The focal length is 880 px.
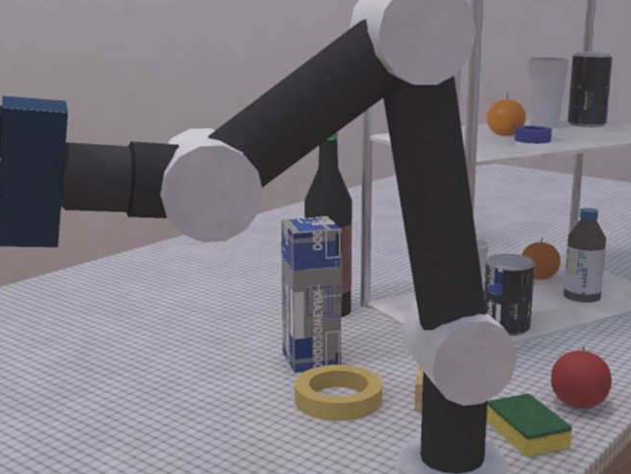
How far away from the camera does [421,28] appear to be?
745 mm

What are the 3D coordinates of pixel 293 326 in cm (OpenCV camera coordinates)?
(-3.0, 12.1, 119.7)

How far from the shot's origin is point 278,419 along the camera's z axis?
3.565 feet

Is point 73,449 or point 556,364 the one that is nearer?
point 73,449

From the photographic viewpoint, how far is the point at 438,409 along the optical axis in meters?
0.88

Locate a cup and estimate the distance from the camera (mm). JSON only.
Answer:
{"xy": [546, 90], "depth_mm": 1432}

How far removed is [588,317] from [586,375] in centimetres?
33.9

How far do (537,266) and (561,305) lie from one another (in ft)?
0.38

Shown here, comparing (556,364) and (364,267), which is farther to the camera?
(364,267)

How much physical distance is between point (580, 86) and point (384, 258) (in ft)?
1.64

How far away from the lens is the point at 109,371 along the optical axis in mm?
1226

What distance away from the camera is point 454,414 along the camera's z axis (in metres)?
0.88

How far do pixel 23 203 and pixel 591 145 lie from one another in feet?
2.82

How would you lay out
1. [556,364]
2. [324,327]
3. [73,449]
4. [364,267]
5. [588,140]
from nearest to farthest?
[73,449] → [556,364] → [324,327] → [588,140] → [364,267]

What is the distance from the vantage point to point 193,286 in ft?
5.13

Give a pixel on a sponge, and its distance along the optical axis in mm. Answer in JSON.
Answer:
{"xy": [529, 424], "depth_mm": 1004}

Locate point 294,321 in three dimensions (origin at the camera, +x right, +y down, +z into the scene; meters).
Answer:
(-0.029, 0.114, 1.192)

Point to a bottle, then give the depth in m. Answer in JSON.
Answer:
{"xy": [585, 259], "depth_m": 1.435}

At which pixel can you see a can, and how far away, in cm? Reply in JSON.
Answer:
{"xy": [509, 291], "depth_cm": 129.6}

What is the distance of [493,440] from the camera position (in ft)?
3.37

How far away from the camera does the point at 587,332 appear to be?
4.413 feet
